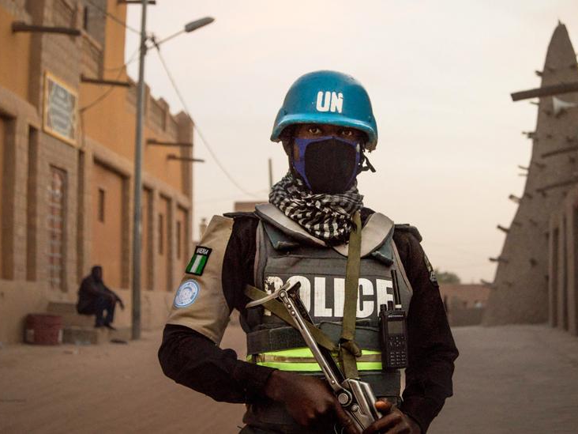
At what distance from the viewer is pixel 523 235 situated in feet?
88.4

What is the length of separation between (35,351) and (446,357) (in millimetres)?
13427

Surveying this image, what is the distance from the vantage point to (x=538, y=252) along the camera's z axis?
1039 inches

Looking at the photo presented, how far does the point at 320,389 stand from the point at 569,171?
2491cm

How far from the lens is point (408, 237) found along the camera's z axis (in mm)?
2528

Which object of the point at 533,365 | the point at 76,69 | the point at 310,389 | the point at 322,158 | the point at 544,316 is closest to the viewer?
the point at 310,389

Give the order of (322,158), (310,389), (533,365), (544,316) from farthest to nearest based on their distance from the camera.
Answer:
(544,316), (533,365), (322,158), (310,389)

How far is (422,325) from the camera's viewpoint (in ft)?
8.09

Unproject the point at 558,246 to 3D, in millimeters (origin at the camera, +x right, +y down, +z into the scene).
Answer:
(6644, 720, 22176)

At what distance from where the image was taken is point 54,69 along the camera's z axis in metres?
18.2

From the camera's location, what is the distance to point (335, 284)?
235 cm

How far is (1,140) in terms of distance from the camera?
16.2 metres

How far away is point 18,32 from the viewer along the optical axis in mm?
16730

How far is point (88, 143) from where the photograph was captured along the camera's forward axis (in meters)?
20.6

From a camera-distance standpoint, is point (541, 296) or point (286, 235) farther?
point (541, 296)

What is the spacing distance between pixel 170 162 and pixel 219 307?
27900 mm

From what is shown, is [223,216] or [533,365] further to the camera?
[533,365]

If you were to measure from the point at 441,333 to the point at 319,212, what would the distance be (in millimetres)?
476

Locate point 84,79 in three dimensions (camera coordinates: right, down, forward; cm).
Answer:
(-453, -305, 2010)

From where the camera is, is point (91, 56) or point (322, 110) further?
point (91, 56)

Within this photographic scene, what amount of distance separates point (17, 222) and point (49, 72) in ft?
10.7

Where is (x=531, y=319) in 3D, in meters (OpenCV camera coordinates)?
(6.81, 2.89, 25.35)

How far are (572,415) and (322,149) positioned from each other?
580cm
